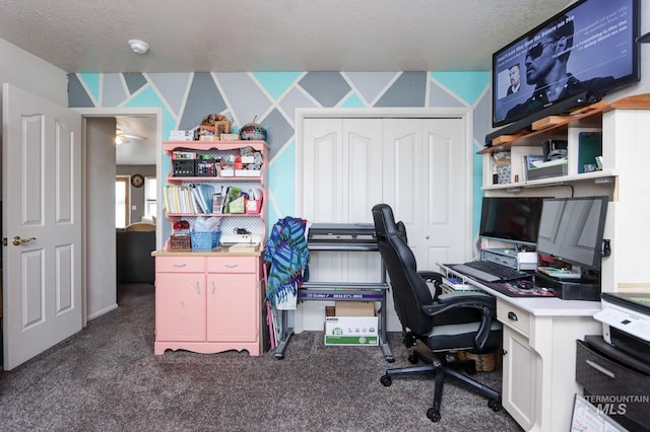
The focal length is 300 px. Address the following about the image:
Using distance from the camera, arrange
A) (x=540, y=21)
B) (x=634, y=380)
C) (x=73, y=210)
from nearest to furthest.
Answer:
(x=634, y=380) → (x=540, y=21) → (x=73, y=210)

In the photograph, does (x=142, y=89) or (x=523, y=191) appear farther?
(x=142, y=89)

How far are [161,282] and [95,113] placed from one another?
183 cm

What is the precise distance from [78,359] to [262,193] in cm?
192

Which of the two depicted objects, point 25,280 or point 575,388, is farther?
point 25,280

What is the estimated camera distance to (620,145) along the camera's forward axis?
133cm

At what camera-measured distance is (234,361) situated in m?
2.26

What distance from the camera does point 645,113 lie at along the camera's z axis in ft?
4.32

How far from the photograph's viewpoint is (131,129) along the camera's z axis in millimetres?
5008

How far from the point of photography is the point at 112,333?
2.77 metres

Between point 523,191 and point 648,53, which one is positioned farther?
point 523,191

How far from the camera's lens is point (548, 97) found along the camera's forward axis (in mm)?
1811

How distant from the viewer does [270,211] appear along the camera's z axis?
2.83m

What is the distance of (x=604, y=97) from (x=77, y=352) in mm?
4112

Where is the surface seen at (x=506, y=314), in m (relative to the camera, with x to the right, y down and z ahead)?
(0.96, 0.52, 1.56)

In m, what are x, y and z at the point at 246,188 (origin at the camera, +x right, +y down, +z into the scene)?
(-0.73, -0.26, 2.76)

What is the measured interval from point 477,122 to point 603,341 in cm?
210

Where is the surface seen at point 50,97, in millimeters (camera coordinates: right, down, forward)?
(-2503, -1078, 2703)

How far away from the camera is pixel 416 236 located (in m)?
2.85

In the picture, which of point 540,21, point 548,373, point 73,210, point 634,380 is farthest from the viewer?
point 73,210

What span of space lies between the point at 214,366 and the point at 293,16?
8.34 ft

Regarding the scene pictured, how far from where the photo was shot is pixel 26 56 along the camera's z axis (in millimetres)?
2492

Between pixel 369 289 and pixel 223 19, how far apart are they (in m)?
2.25
